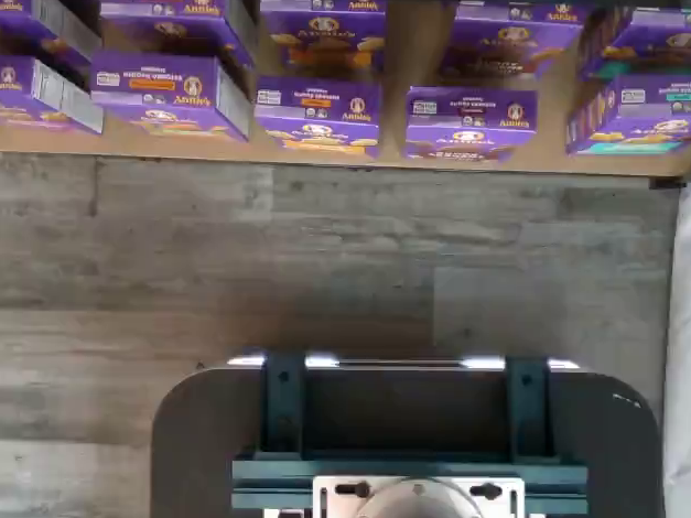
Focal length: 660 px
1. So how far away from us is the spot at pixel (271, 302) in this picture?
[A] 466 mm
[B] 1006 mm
B
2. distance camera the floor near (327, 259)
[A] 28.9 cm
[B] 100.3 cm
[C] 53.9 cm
B
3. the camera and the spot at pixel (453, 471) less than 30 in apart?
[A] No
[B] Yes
B
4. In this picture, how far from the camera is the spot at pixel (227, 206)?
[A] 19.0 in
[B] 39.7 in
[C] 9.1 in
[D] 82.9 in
B
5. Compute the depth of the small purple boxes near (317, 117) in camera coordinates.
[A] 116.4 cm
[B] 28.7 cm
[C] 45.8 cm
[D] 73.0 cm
D
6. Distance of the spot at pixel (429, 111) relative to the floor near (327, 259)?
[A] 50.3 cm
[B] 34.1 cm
B
